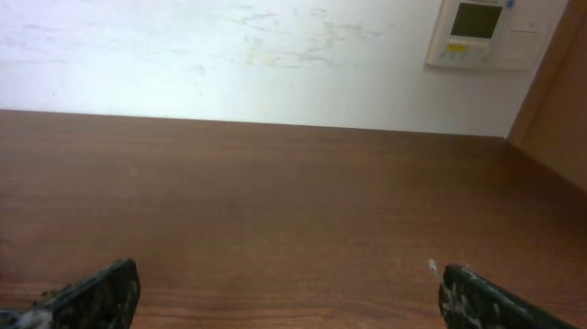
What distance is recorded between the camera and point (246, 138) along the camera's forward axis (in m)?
0.559

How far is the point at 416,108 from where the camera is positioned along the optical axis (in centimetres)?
63.7

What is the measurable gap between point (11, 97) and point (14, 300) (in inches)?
18.73

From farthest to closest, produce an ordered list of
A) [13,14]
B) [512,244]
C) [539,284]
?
[13,14]
[512,244]
[539,284]

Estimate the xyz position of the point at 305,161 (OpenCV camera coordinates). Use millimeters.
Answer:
(19, -6, 509)

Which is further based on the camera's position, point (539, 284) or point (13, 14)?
point (13, 14)

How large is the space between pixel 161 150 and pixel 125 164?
2.38 inches

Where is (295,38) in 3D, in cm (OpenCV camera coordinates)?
(0.3, -22.3, 55.1)

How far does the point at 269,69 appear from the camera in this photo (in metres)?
0.574

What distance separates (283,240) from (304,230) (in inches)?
1.18

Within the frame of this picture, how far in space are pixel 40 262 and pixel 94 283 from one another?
291mm

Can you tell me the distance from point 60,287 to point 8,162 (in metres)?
0.269

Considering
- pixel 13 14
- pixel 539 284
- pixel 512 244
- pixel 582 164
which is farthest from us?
pixel 582 164

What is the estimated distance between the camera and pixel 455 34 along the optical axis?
561 mm

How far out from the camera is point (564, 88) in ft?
1.905

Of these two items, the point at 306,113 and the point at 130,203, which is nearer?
the point at 130,203

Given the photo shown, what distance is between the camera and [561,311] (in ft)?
0.989

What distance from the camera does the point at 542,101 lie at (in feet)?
2.040

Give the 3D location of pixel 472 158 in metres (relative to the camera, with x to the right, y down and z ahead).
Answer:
(0.334, -0.012, 0.581)

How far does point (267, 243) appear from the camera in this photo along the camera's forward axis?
340 mm

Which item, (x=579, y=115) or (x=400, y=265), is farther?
(x=579, y=115)

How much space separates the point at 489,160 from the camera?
584mm

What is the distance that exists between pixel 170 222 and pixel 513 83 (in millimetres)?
688
